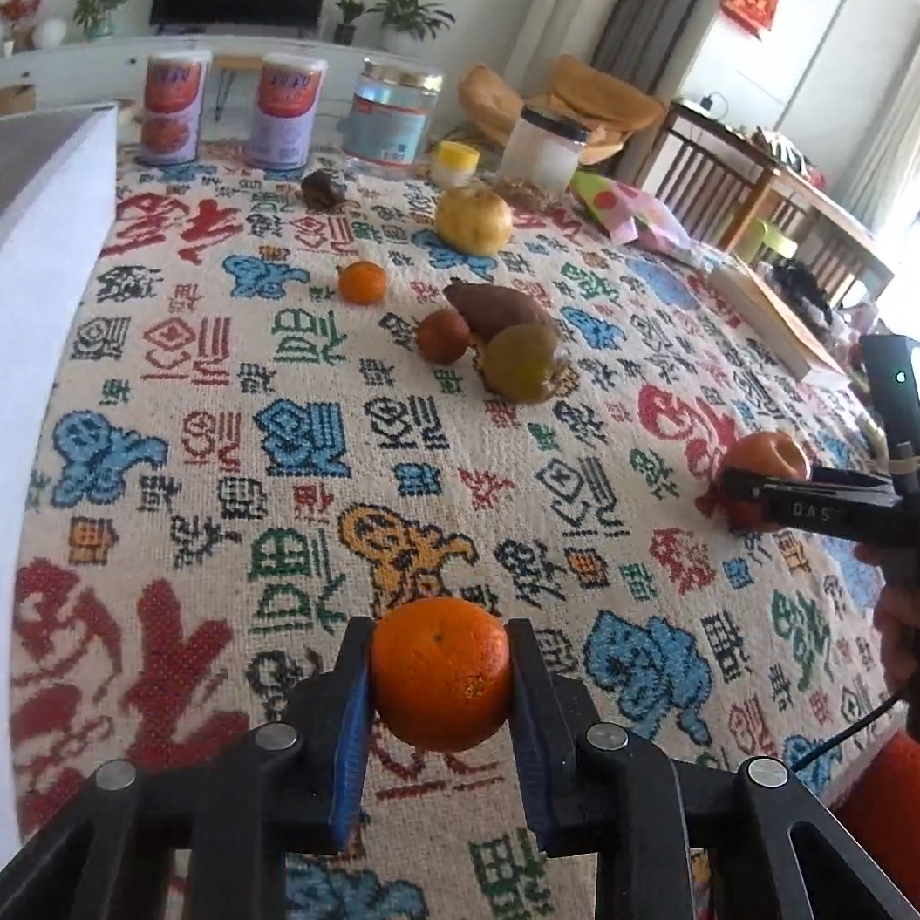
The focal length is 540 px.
<question>What's the camera's distance to the yellow fruit at <469, 220>?
A: 0.397 metres B: 0.854 metres C: 1.838 metres D: 3.953 metres</question>
<answer>A</answer>
<question>Please work out how wide the brown round fruit at <445, 334> is.
A: 0.010 metres B: 0.018 metres C: 0.062 metres D: 0.034 metres</question>
<answer>D</answer>
<question>Depth to the brown round fruit at <445, 334>, please.
A: 0.306 metres B: 0.205 metres</question>
<answer>A</answer>
